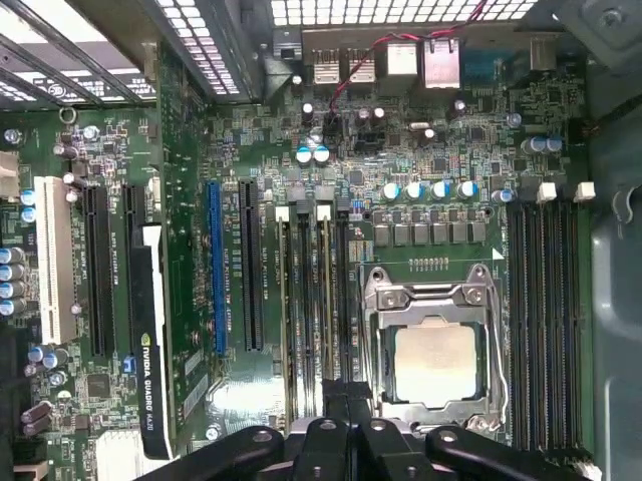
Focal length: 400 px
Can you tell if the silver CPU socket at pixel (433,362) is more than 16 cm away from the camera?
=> Yes
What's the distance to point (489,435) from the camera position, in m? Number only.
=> 0.215
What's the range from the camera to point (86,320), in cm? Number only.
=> 21.3
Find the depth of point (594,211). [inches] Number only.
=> 8.5
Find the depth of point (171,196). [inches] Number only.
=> 5.8
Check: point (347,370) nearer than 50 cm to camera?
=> Yes
